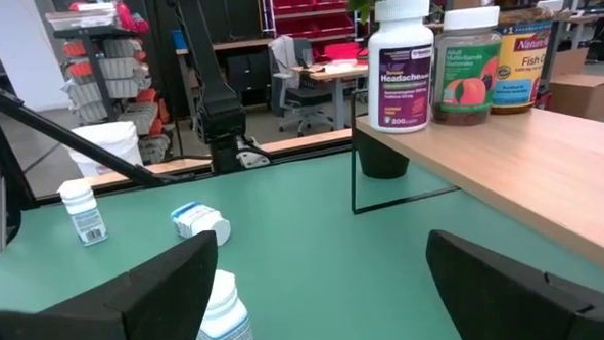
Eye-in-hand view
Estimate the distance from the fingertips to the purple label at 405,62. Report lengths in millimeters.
272mm
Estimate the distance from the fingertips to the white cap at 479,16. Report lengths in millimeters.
328mm
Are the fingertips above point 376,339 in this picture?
yes
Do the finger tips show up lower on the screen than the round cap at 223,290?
no
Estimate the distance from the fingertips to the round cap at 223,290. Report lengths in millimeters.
170mm
